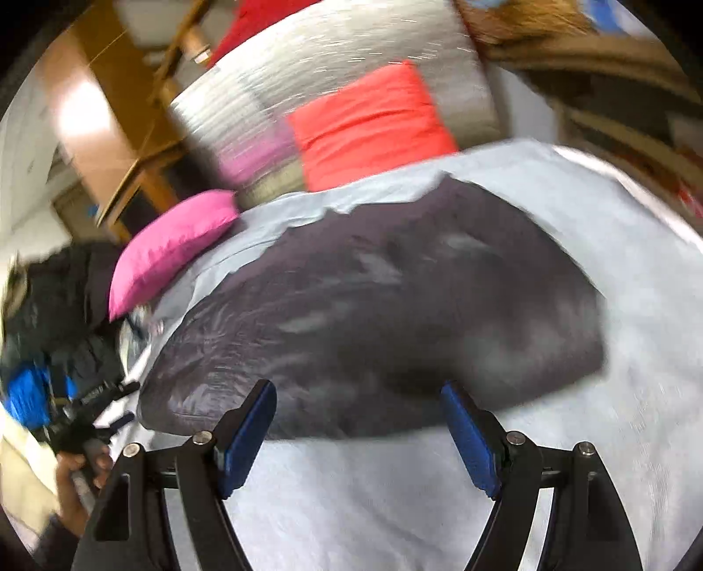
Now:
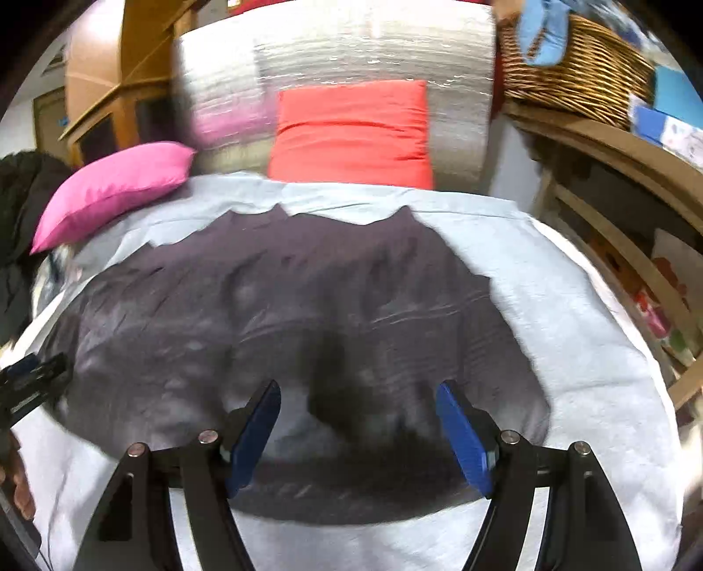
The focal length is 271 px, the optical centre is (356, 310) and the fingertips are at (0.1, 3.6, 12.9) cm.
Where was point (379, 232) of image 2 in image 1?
[428, 203]
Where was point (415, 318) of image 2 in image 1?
[477, 263]
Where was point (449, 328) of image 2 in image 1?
[507, 262]
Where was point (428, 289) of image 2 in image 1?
[483, 235]
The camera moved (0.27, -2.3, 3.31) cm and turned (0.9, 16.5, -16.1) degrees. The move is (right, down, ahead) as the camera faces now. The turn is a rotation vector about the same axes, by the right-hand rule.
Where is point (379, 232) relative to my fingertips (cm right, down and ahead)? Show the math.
In image 1: (428, 203)
Lens distortion: small
Without the rotation = (428, 203) rotated by (-0.9, -16.5, 16.1) degrees = (374, 225)
Shift in y = 225 - 232 = -7 px, too small to triangulate
Depth: about 29.7 cm
Right of the camera: about 2.6 cm
Down from the camera: about -8.8 cm
Offset = (right, down, depth) - fingertips = (2.6, -8.8, 29.7) - (0.1, 3.6, 12.9) = (2.5, -12.4, 16.8) cm
If I closed now, would that point be between the fingertips? no
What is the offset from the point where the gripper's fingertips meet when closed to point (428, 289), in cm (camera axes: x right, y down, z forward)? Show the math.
In image 1: (483, 235)
Lens distortion: too large to triangulate
Depth: about 21.9 cm
Right of the camera: about 6.0 cm
Down from the camera: about -1.8 cm
Offset = (right, down, depth) - fingertips = (6.0, -1.8, 21.9) - (0.1, 3.6, 12.9) = (5.9, -5.4, 9.0) cm
If I closed now, would that point be between the fingertips? no
